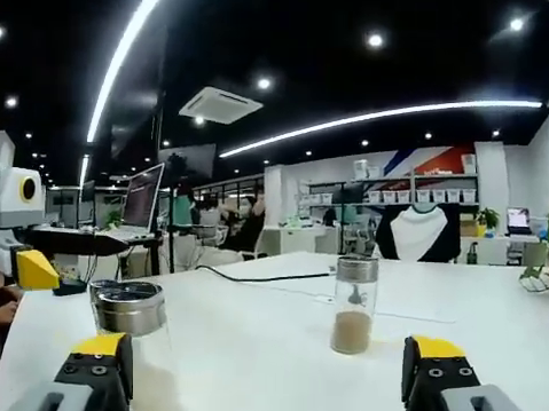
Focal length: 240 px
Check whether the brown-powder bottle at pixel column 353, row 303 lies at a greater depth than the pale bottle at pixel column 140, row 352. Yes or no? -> yes
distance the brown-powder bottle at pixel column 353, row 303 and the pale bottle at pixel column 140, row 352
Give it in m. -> around 0.234 m
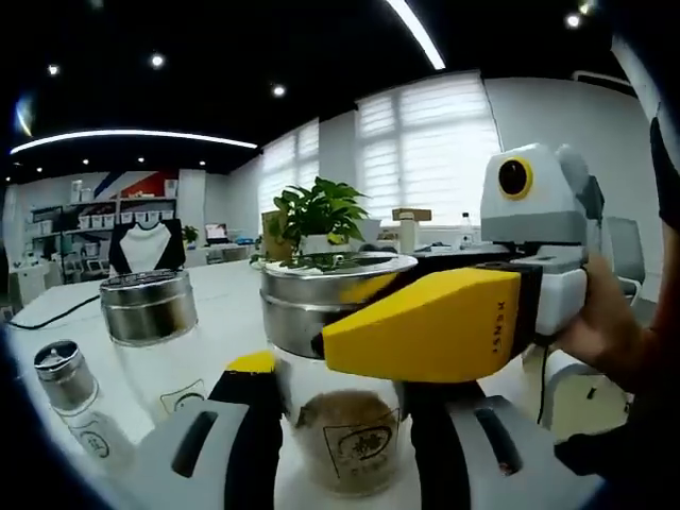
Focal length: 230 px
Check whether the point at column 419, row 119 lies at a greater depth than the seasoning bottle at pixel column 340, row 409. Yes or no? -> yes
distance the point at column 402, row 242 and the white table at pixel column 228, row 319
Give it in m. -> around 0.831 m
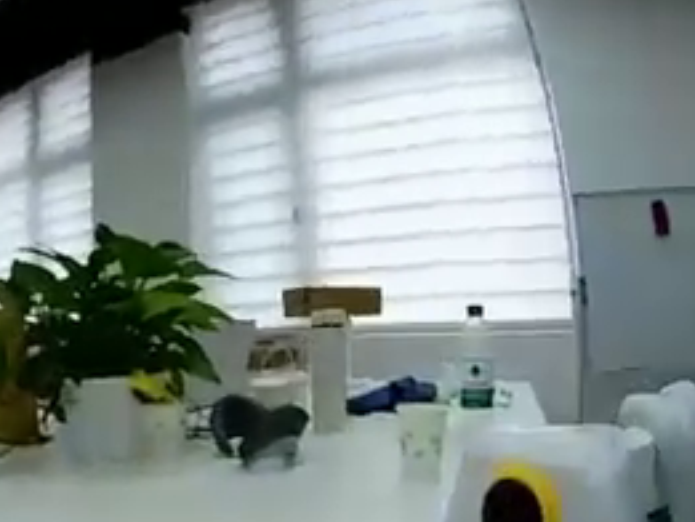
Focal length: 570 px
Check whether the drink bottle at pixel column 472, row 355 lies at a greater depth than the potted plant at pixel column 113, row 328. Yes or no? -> yes
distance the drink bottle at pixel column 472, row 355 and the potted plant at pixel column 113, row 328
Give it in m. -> around 0.639 m
